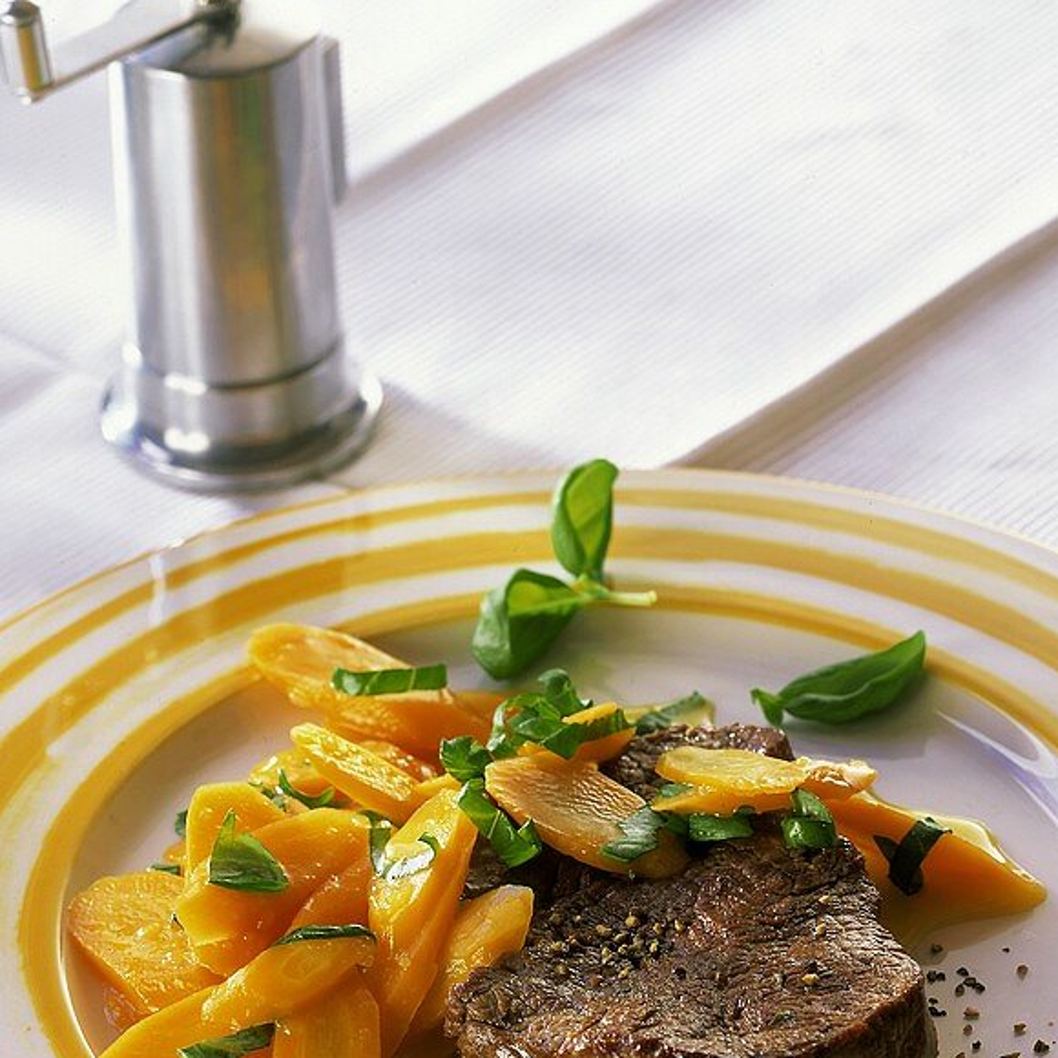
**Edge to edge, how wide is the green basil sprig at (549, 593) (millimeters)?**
26 mm.

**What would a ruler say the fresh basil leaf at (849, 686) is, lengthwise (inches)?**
1.2 in.

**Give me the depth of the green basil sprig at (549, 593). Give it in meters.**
0.666 m.

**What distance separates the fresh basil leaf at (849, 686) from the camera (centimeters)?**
65.0 cm.

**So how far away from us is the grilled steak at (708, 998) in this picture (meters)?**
0.576 m.

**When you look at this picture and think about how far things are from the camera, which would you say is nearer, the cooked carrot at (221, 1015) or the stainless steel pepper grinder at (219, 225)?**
The cooked carrot.

